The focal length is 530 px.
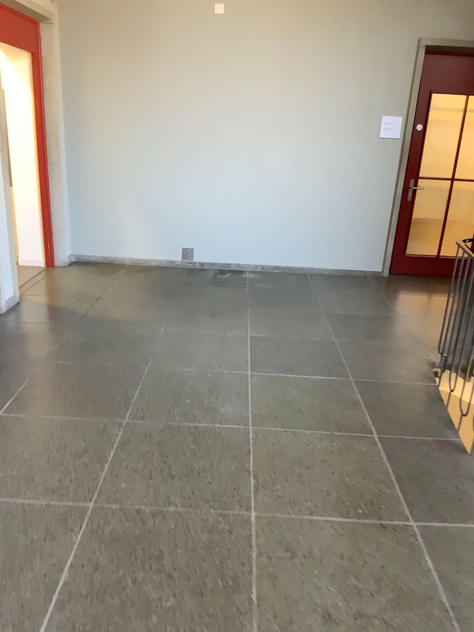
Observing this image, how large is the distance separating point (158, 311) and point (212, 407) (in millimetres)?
1659

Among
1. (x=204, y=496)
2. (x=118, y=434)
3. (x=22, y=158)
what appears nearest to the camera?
(x=204, y=496)

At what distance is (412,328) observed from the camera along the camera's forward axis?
447cm

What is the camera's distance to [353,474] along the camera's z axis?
254cm

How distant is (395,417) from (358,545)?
1.11m

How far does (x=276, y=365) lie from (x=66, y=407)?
1.42 metres

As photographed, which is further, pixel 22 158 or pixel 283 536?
pixel 22 158

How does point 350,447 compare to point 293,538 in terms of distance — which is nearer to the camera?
point 293,538

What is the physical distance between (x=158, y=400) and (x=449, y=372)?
1.86 meters

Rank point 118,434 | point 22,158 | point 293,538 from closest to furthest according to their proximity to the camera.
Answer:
point 293,538
point 118,434
point 22,158

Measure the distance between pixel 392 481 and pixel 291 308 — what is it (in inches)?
95.3

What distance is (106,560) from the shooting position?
1.95 meters

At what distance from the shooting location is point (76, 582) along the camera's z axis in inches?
73.0

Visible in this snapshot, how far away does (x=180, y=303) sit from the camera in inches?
186

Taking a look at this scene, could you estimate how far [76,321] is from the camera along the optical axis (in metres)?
4.18

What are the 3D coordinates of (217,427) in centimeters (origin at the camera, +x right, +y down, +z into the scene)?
(-10, 64, 285)

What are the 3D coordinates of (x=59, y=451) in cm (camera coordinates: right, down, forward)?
(-86, 69, 255)

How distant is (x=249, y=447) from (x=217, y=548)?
70cm

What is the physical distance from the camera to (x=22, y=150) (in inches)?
183

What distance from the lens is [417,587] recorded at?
1918mm

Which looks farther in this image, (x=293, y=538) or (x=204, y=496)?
(x=204, y=496)

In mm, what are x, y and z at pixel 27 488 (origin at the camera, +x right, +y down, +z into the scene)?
(-906, 780, 2281)

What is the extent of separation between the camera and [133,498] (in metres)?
2.28
